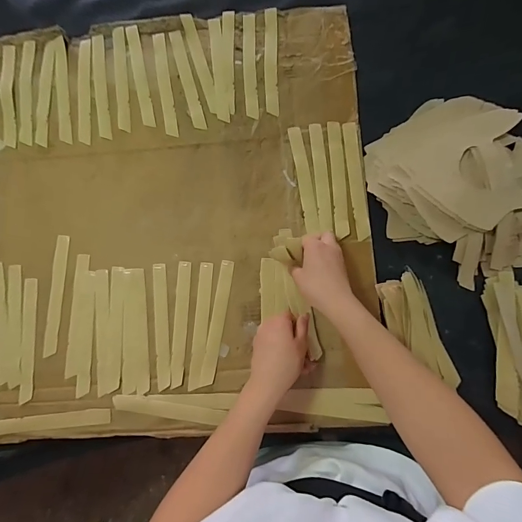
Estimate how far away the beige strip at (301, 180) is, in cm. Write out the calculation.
Opposite edges: (294, 127), (314, 233)
Physical size ≈ 16.2 cm
Size in the image = √((314 - 294)² + (233 - 127)²) = 108 px
Focal length ≈ 360 px
Depth = focal length · physical size / size in the image = 360 · 16.2 / 108 = 54.0 cm
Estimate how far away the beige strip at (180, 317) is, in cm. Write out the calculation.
Opposite edges: (185, 261), (175, 388)
Physical size ≈ 18.3 cm
Size in the image = √((185 - 175)² + (388 - 261)²) = 127 px
Depth = focal length · physical size / size in the image = 360 · 18.3 / 127 = 51.9 cm
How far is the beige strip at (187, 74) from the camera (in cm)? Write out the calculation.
Opposite edges: (173, 31), (201, 129)
Physical size ≈ 16.0 cm
Size in the image = √((201 - 173)² + (129 - 31)²) = 102 px
Depth = focal length · physical size / size in the image = 360 · 16.0 / 102 = 56.5 cm
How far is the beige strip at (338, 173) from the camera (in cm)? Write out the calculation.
Opposite edges: (333, 121), (343, 238)
Physical size ≈ 17.2 cm
Size in the image = √((343 - 333)² + (238 - 121)²) = 117 px
Depth = focal length · physical size / size in the image = 360 · 17.2 / 117 = 52.9 cm
